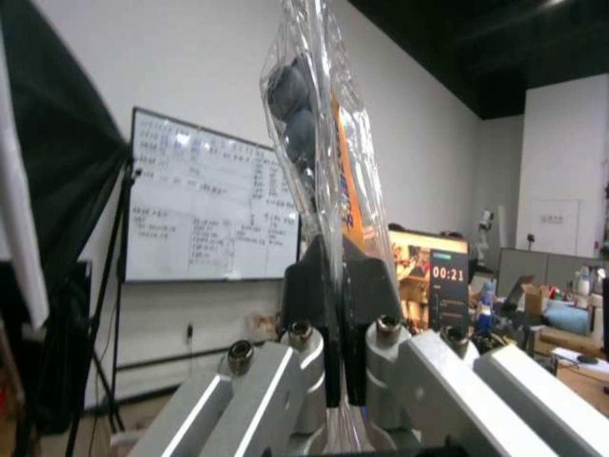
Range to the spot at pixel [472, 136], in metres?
The camera is 5.724 m from the spot at pixel [472, 136].
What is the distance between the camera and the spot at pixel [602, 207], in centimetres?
About 437.1 cm.
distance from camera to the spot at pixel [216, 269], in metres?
About 2.502 m.
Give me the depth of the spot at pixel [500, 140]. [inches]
219.7 in from the camera.
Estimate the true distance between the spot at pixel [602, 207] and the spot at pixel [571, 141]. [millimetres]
I'd say 870 mm.
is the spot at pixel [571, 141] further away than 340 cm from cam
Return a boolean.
true
